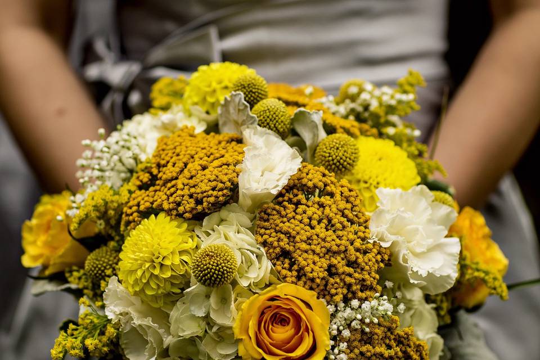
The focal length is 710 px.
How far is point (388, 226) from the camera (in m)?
0.473
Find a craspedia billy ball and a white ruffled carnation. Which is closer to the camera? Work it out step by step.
Craspedia billy ball: pixel (214, 265), depth: about 43.1 cm
White ruffled carnation: pixel (417, 238), depth: about 47.5 cm
Comparison: 43.1 < 47.5
Closer to the camera: craspedia billy ball
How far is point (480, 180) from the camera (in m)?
0.693
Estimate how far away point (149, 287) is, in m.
0.452
